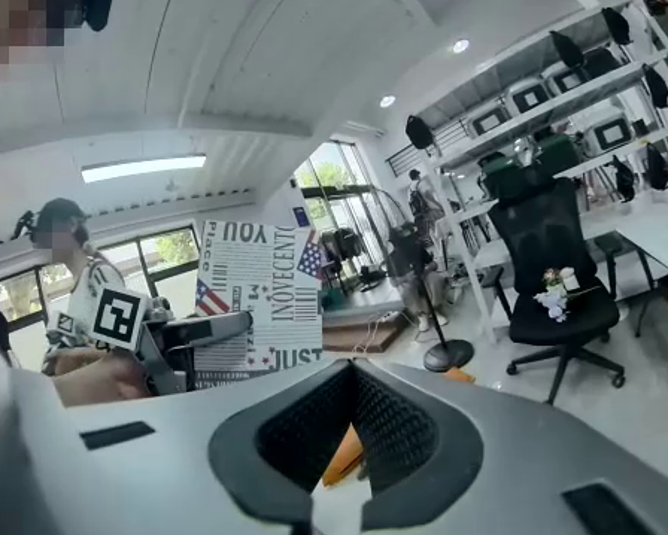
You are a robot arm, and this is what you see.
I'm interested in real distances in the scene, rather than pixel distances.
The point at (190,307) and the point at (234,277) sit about 390.5 cm from each other.
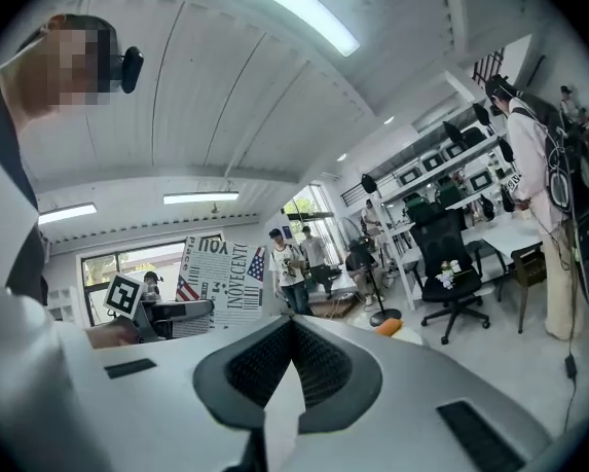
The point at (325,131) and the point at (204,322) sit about 288.0 cm from each other.
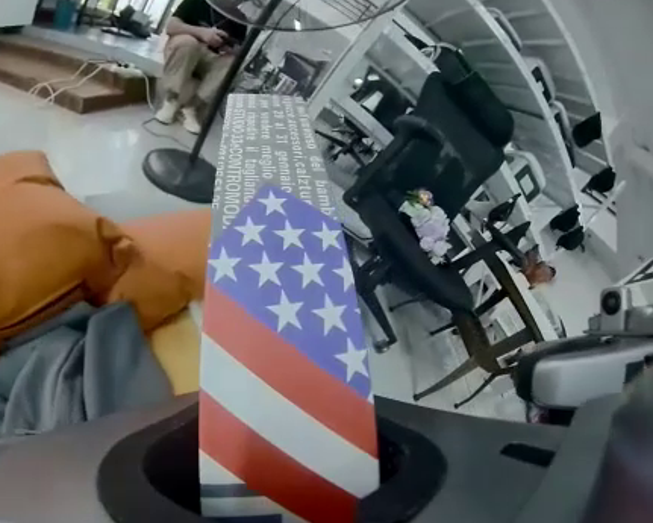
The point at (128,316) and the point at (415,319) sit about 168.3 cm from each other.
